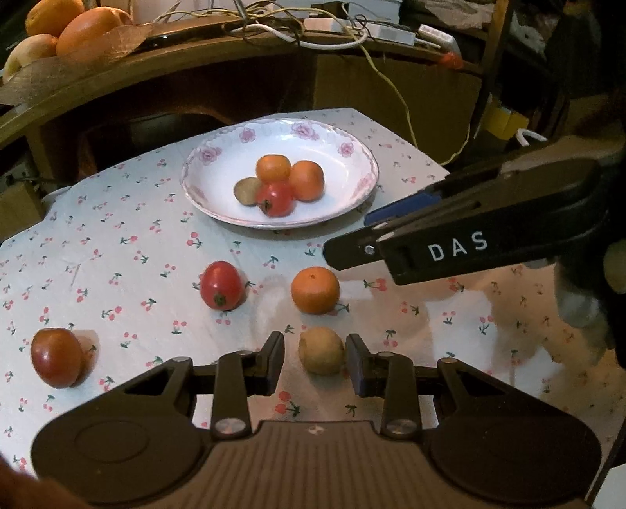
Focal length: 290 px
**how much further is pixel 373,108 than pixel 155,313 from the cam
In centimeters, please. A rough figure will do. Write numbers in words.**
Twenty-three centimetres

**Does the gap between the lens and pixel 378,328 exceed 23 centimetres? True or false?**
False

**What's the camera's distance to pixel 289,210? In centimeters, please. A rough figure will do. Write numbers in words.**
Twenty-one centimetres

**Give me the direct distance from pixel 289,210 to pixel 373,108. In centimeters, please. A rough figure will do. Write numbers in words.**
Thirty centimetres

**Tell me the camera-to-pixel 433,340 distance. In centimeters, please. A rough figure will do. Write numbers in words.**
Sixteen centimetres

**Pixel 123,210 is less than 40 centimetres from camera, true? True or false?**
True

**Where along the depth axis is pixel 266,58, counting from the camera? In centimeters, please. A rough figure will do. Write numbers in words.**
Thirty-four centimetres

